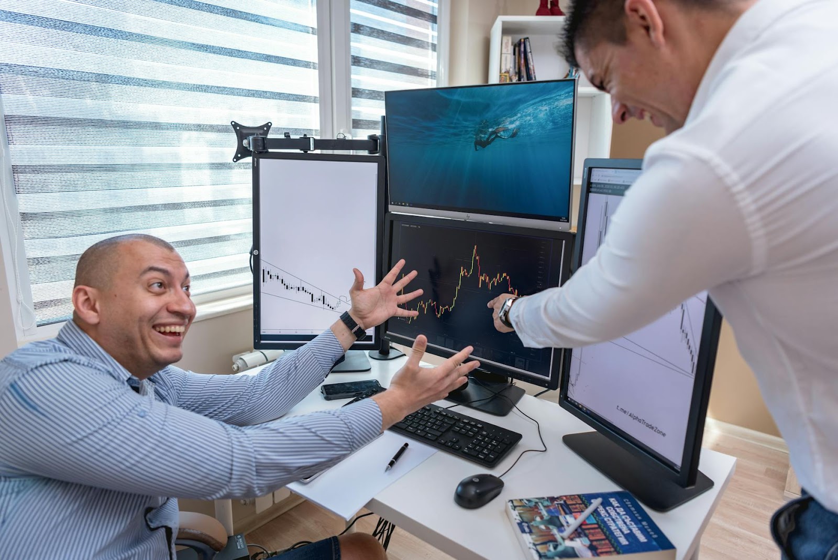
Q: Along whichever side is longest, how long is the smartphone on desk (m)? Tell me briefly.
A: Estimated 0.15 meters.
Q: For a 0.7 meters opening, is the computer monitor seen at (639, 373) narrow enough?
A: Yes.
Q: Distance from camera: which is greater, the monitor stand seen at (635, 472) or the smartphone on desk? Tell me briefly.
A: The smartphone on desk.
